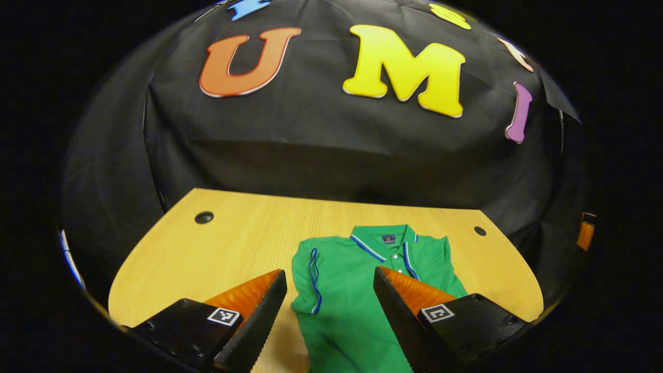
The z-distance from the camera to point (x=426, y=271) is 23.3 centimetres.
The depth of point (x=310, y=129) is 33.5 centimetres.
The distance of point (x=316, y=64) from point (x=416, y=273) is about 48.8 centimetres.
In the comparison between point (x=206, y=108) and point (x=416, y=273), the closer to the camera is point (x=416, y=273).
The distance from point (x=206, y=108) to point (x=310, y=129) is 26.9 centimetres.
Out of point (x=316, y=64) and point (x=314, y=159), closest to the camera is point (x=316, y=64).
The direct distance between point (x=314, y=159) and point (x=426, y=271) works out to 35.9 centimetres.
